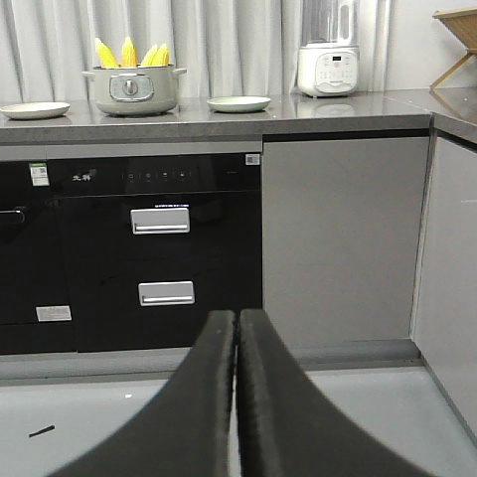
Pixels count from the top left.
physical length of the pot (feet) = 0.8
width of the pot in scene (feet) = 0.4
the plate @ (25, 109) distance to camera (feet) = 4.8
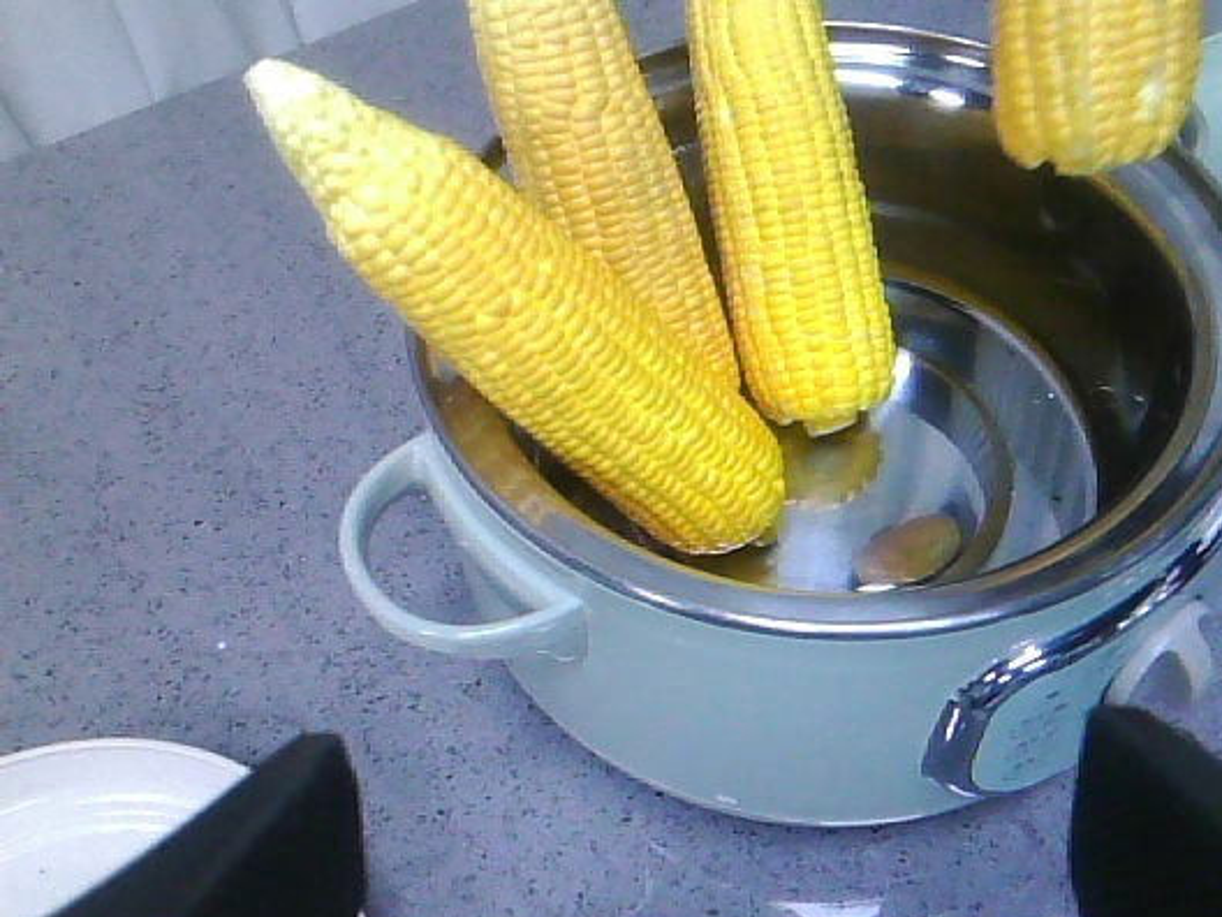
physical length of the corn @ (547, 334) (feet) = 0.6
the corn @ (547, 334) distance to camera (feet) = 0.9
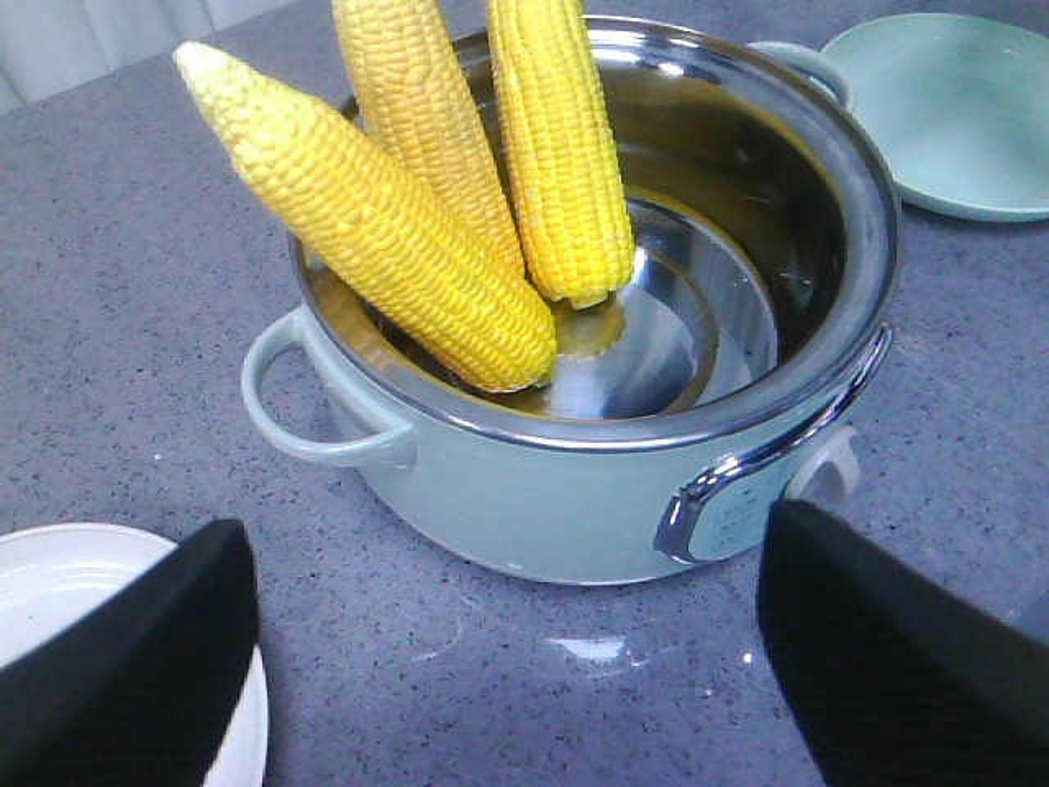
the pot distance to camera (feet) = 0.9
